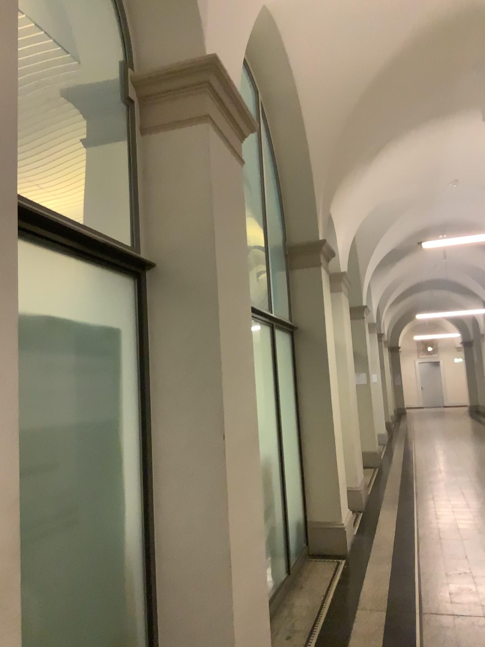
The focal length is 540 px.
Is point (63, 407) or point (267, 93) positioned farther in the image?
point (267, 93)

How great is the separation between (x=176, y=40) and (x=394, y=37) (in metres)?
3.17

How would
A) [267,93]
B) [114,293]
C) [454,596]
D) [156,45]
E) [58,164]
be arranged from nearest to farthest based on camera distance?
[58,164] < [114,293] < [156,45] < [454,596] < [267,93]

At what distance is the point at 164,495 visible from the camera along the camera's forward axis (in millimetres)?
2273

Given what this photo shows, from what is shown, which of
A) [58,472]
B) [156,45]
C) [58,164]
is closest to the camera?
[58,472]

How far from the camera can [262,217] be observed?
4.67m

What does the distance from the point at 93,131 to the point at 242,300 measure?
96cm

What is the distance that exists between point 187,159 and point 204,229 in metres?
0.34

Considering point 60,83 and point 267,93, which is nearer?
point 60,83

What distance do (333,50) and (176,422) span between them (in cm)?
384

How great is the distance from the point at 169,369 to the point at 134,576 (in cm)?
84

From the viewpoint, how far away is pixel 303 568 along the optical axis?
185 inches

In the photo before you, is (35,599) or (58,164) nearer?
(35,599)

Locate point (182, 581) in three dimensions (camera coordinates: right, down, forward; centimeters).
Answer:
(-24, 108, 220)

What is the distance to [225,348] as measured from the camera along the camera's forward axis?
2.29m

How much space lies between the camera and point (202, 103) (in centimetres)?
245

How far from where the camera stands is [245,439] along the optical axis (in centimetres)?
253

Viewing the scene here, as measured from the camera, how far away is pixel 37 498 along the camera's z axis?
5.30 feet

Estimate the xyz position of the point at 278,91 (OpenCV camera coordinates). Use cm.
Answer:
(33, -205, 492)

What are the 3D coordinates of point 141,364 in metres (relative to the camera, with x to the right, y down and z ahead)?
(-0.43, 0.21, 2.34)

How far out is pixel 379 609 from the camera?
3.78 m

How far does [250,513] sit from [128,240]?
4.46ft

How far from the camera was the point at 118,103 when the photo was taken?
234 cm
